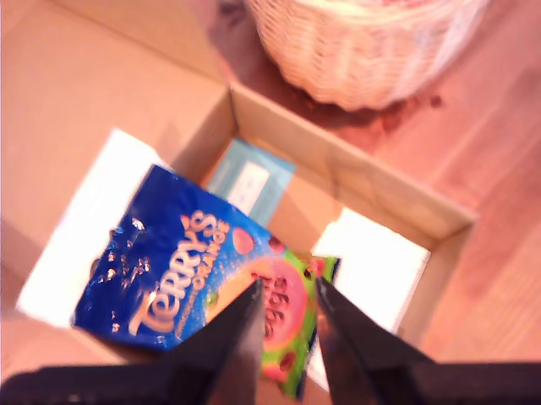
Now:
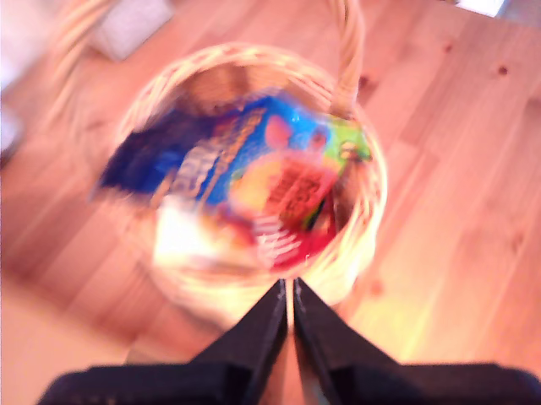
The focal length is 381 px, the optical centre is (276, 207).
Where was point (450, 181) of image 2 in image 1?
[519, 27]
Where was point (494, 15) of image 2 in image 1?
out of view
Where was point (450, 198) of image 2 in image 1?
[516, 41]
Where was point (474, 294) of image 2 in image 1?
[520, 123]
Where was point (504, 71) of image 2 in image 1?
out of view
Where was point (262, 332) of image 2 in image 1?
on the gripper
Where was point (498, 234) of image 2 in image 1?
out of view
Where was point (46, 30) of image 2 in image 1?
out of view
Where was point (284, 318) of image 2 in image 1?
on the gripper
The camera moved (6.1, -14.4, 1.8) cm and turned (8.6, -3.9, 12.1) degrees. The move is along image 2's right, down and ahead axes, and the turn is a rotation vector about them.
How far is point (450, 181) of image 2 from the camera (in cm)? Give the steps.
In image 1: (519, 27)
Lens distortion: small
Without the rotation = (519, 27) rotated by (-8.6, 3.9, -12.1) degrees = (502, 39)
Parallax in y = 39 - 181 = -142 px
Pixels from centre = 39 - 207 = -168 px
Depth = (focal length * move down - pixels from centre * move ahead) / parallax = (381 * (-14.4) - (-168) * 1.8) / (-142) = (-5486.4 - (-302.4)) / (-142) = -5184 / (-142) = 36.5 cm
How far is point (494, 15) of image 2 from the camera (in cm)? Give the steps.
In image 1: out of view, so can't triangulate
Estimated depth ≈ 44.7 cm
